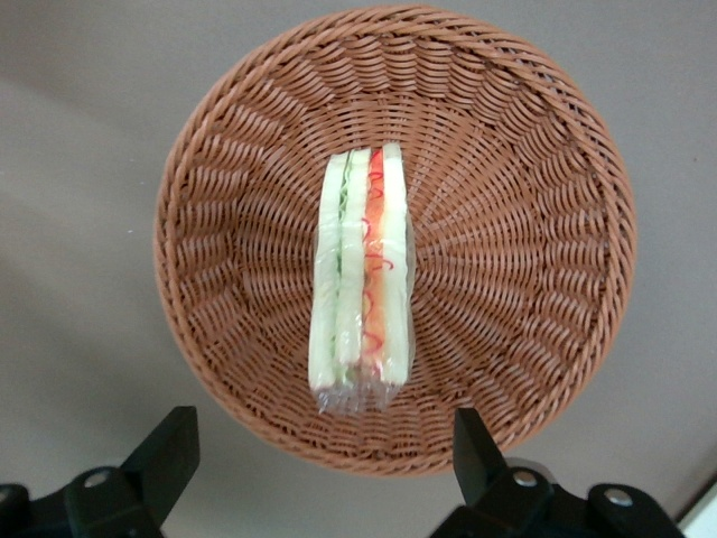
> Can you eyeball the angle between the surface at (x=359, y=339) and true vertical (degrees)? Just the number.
53
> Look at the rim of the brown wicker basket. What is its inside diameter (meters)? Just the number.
0.273
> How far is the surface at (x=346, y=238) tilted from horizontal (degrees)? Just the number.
41
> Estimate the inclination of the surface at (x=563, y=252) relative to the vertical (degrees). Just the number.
24
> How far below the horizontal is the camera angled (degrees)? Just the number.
76
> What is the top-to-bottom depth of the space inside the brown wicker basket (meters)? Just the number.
0.046
